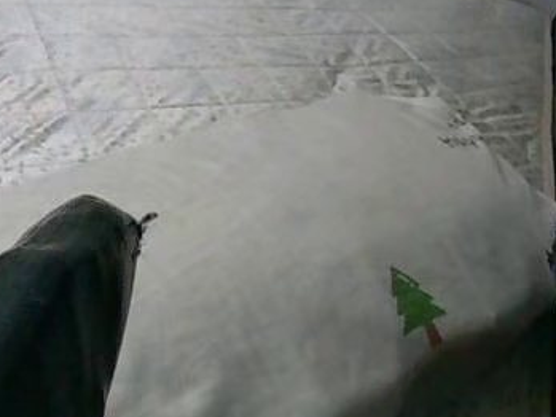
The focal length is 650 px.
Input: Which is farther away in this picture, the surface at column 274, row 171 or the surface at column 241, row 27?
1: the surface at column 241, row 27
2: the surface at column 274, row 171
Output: 1
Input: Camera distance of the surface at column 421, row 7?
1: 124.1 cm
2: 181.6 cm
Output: 1
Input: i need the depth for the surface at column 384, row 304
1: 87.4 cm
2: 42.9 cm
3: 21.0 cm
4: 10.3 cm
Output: 2
